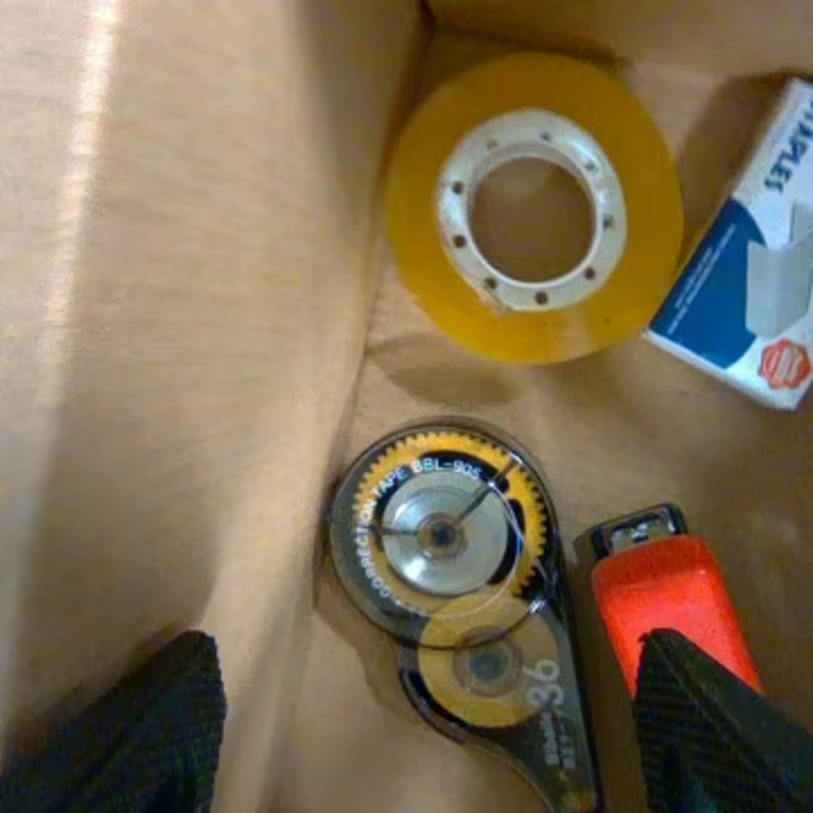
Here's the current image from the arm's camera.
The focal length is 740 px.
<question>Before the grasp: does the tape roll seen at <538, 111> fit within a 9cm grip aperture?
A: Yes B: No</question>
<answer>A</answer>
